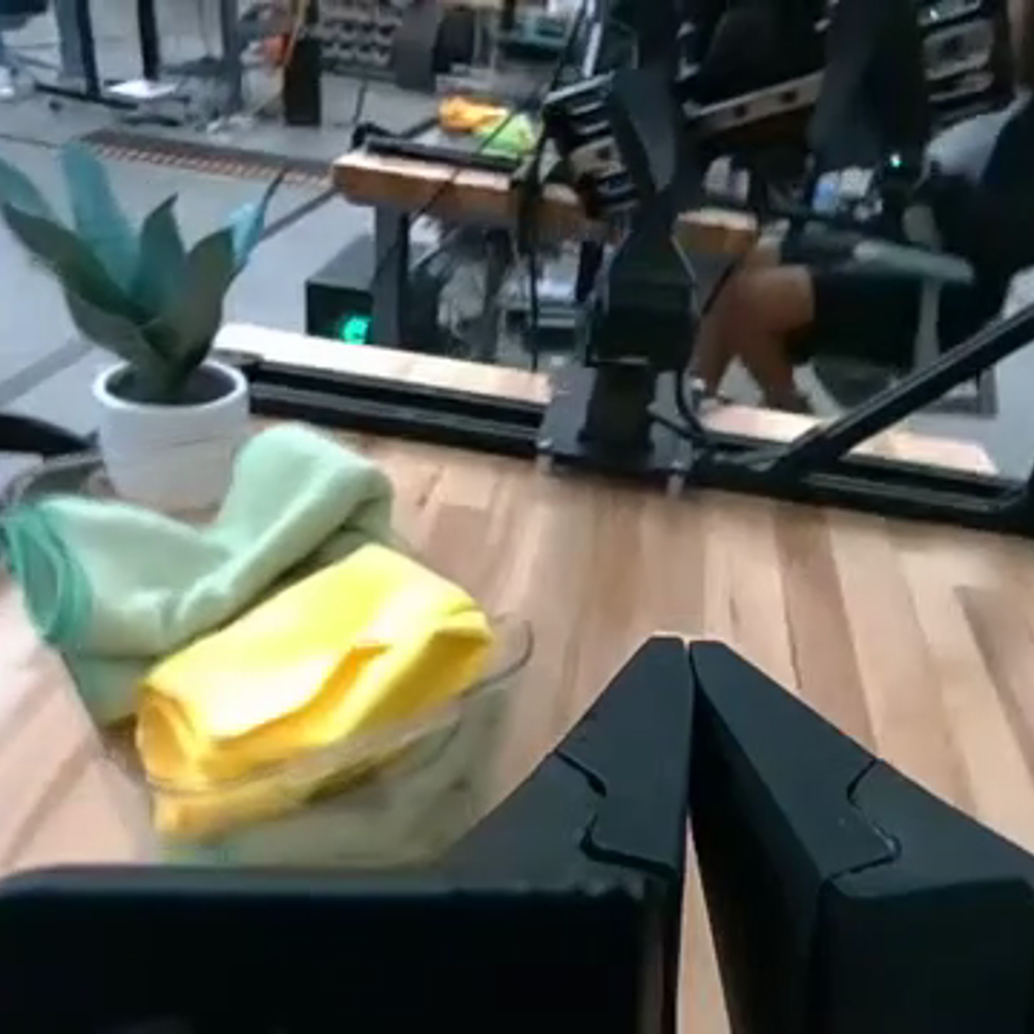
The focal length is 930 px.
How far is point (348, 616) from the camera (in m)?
0.411
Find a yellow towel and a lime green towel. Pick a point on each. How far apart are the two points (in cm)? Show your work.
Yellow towel: at (357, 650), depth ≈ 39.6 cm
Lime green towel: at (133, 578), depth ≈ 42.3 cm
Difference in the image plane ≈ 11.4 cm
Depth difference = 42.3 - 39.6 = 2.7 cm
Total distance = sqrt(difference in the image plane^2 + depth difference^2) = sqrt(11.4^2 + 2.7^2) = 11.7 cm
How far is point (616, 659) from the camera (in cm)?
58.1
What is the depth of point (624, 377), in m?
0.757
